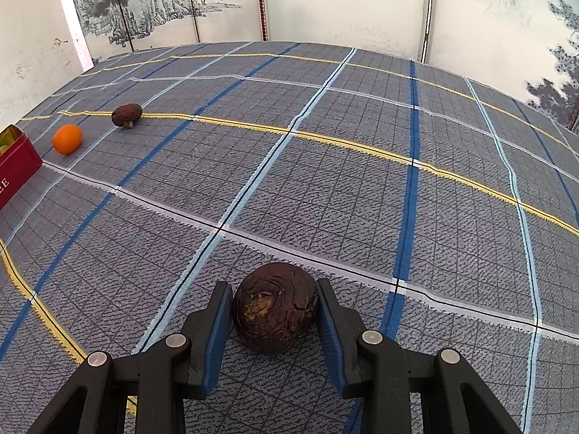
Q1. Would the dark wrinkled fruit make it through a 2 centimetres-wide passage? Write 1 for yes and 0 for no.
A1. 0

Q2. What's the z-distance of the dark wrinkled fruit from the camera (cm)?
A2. 9.7 centimetres

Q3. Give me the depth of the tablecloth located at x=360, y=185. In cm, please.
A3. 17.2 centimetres

